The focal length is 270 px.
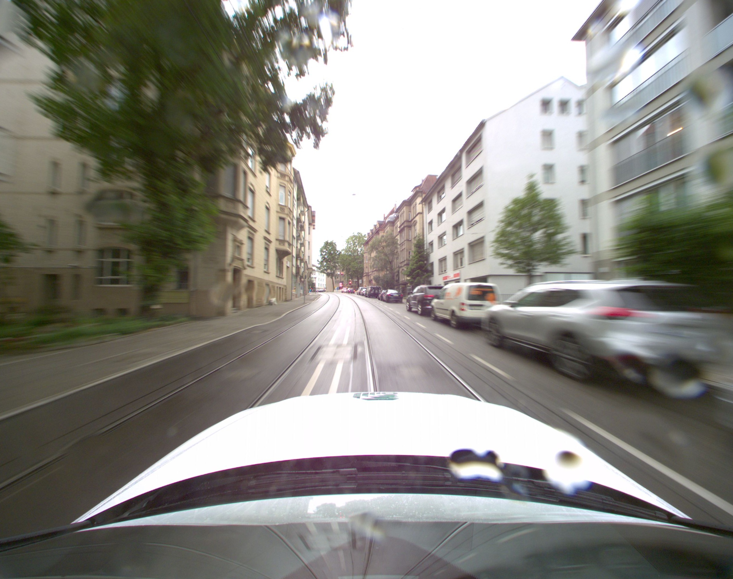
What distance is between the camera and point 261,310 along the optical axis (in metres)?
20.1

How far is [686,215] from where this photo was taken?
701 cm

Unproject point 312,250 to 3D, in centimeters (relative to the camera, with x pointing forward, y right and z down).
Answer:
(6348, -1380, -864)

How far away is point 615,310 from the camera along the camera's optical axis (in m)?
4.17

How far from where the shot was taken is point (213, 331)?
10757 mm

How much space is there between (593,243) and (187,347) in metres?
18.0

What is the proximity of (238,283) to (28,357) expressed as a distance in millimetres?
11668

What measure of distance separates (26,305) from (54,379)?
17445 mm

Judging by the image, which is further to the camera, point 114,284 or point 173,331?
point 114,284

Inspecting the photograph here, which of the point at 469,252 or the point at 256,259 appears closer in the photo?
the point at 256,259

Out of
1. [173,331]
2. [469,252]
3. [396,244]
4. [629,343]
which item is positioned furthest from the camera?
[396,244]

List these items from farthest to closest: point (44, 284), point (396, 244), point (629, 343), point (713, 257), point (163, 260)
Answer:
point (396, 244) → point (44, 284) → point (163, 260) → point (713, 257) → point (629, 343)

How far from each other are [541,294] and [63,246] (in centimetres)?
2403

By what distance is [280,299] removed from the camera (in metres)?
29.0

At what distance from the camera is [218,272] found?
54.1ft

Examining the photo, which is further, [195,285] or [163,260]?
[195,285]

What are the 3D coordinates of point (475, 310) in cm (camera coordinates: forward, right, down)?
(1026, 389, 83)

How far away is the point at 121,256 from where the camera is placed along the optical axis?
60.2 ft

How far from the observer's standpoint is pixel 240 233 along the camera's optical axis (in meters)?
18.7

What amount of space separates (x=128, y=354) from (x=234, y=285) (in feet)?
39.9

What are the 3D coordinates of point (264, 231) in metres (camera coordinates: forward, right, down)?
(23.55, -9.22, -4.82)

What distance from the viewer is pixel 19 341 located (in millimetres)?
8958

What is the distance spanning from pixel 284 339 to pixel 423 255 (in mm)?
31115
